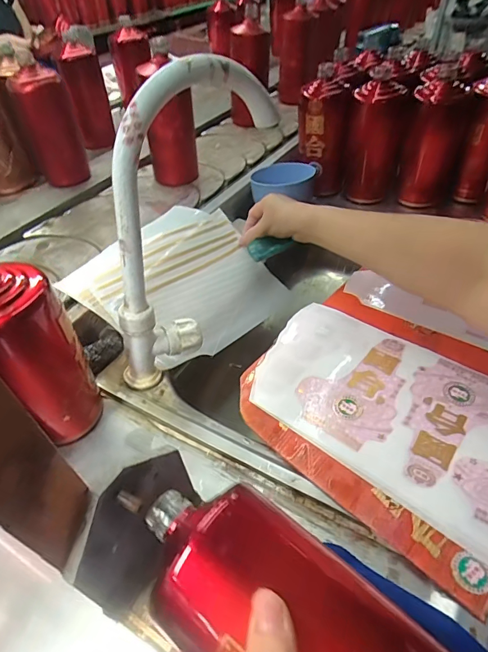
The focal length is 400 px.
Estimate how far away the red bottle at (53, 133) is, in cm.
61.9
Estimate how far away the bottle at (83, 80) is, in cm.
75.4
